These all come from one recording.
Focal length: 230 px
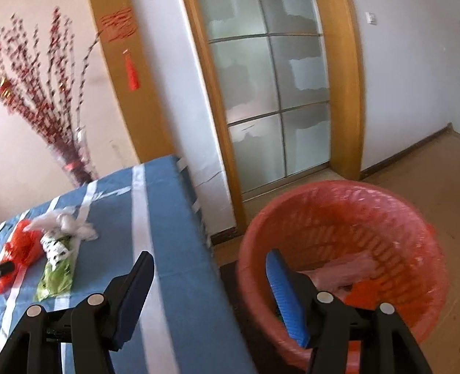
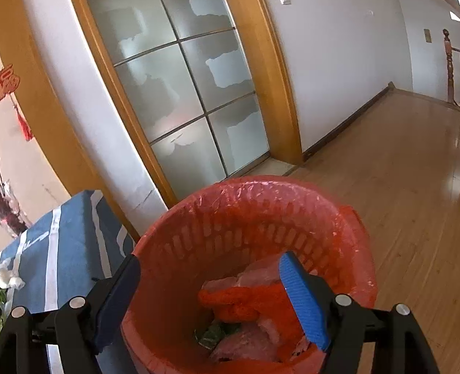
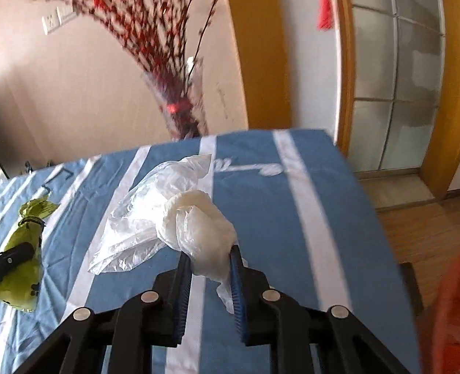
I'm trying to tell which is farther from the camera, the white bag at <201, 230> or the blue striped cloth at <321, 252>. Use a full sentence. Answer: For the white bag at <201, 230> versus the blue striped cloth at <321, 252>, the deeper object is the blue striped cloth.
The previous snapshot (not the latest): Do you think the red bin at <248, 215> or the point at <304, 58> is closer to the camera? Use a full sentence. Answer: Comparing the red bin at <248, 215> and the point at <304, 58>, the smaller distance from the camera belongs to the red bin at <248, 215>.
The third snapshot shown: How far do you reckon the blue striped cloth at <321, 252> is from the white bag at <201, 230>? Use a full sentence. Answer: The estimated distance from the white bag at <201, 230> to the blue striped cloth at <321, 252> is 6.0 in.
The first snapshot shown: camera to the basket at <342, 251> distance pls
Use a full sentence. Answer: The basket at <342, 251> sits 15.2 in from the camera.
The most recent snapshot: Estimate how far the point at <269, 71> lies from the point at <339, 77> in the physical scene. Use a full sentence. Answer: In the real scene, the point at <339, 77> and the point at <269, 71> are separated by 10.3 in, point to point.
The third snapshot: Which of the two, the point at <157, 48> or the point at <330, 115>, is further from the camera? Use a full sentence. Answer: As for the point at <157, 48> and the point at <330, 115>, the farther away is the point at <330, 115>.
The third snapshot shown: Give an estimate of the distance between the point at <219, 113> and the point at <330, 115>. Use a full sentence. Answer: A string stretched from the point at <219, 113> to the point at <330, 115> would measure 16.9 in.
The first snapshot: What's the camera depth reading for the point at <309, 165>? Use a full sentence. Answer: Looking through the camera, the point at <309, 165> is about 66.9 in away.
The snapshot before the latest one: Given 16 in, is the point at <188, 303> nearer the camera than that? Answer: Yes
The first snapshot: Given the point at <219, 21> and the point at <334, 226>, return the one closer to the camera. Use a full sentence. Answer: Looking at the point at <219, 21> and the point at <334, 226>, what sits nearer the lens is the point at <334, 226>.
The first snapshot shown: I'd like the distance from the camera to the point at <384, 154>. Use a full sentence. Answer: The point at <384, 154> has a depth from the camera of 61.4 in.
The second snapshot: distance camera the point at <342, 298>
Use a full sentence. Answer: In camera coordinates, the point at <342, 298> has a depth of 2.8 in.
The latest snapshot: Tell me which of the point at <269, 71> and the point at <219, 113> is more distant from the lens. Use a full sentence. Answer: Of the two, the point at <269, 71> and the point at <219, 113>, the farther is the point at <219, 113>.
